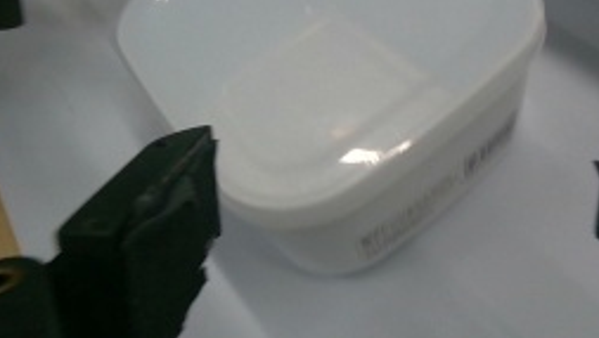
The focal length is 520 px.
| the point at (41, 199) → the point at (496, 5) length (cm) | 20.5 |
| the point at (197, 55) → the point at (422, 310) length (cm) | 10.9 |
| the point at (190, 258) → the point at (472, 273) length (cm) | 11.8 |
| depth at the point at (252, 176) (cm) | 13.5 |
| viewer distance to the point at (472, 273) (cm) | 17.1 |
